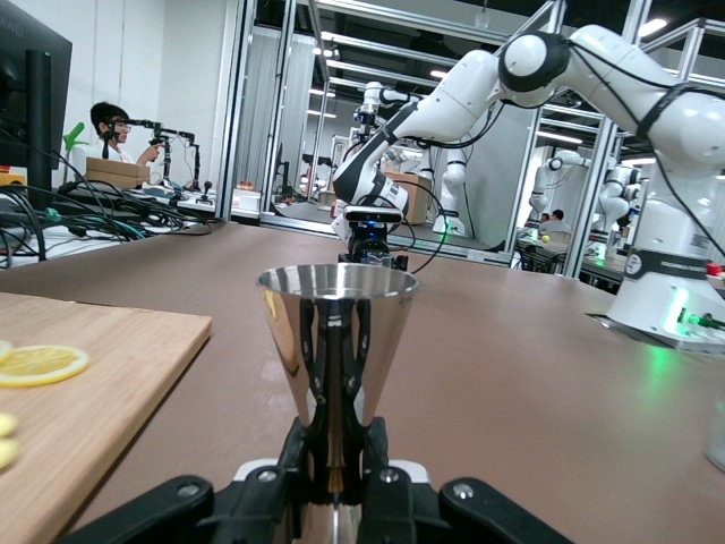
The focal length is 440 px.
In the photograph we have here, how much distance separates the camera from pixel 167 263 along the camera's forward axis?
73.5 cm

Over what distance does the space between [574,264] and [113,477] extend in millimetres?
1514

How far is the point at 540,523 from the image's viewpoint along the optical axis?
9.8 cm

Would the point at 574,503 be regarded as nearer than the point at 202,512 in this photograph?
No

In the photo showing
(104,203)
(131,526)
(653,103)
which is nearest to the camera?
(131,526)

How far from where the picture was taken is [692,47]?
195.2 centimetres

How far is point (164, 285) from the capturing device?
0.601m

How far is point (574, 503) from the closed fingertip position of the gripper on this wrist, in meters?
0.196

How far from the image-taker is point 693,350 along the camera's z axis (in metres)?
0.731

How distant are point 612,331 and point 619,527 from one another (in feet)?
2.014

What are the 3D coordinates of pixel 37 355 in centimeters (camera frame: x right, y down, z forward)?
(-22.7, 5.4, 30.1)

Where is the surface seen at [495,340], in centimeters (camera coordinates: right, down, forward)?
(17.9, 8.8, 60.7)

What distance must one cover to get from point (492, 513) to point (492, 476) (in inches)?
8.30

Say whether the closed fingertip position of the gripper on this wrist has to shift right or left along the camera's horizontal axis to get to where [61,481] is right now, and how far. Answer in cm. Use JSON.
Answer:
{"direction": "left", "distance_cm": 12.7}

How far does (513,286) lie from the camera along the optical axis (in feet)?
3.697

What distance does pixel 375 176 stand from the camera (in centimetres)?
92.7

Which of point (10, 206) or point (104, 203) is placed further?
point (104, 203)

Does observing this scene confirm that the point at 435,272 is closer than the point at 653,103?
No

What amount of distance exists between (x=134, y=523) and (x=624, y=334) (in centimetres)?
85.3

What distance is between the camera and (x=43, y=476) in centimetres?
19.7

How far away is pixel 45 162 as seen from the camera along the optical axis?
2.922 ft

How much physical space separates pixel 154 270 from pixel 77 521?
20.60 inches

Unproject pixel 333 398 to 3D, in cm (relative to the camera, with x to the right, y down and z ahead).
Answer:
(-0.9, 3.3, 12.0)

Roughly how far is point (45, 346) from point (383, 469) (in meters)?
0.308

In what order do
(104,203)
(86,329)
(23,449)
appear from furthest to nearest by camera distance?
(104,203), (86,329), (23,449)

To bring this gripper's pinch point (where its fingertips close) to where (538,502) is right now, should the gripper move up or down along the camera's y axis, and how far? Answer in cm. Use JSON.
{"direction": "down", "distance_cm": 7.7}

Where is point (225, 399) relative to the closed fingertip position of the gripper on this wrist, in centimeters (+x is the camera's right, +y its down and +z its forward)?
(-9.5, 3.0, 16.5)
